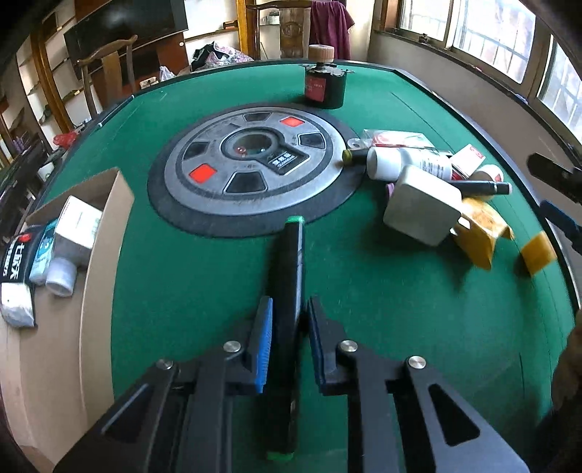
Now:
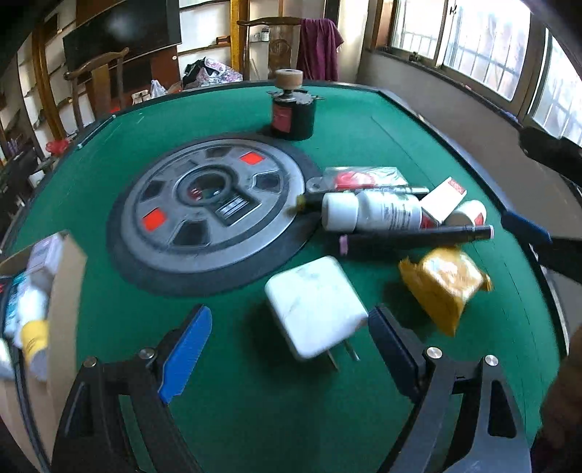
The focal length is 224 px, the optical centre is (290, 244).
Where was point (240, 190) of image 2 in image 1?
[288, 146]
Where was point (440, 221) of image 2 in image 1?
[467, 176]
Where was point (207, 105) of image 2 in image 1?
[233, 80]
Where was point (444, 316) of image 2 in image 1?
[480, 252]
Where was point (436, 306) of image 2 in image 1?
[472, 243]
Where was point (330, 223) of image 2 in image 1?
[378, 173]
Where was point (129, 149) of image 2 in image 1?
[159, 120]
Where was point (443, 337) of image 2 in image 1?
[479, 271]
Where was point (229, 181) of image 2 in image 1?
[275, 139]
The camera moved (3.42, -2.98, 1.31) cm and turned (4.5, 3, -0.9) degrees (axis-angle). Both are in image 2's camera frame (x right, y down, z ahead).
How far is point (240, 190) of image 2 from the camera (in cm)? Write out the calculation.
In image 1: (288, 146)
Lens distortion: too large to triangulate
Depth by eye: about 20.1 cm
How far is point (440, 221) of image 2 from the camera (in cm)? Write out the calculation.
In image 1: (467, 176)
Lens distortion: too large to triangulate
Depth by eye: about 15.5 cm
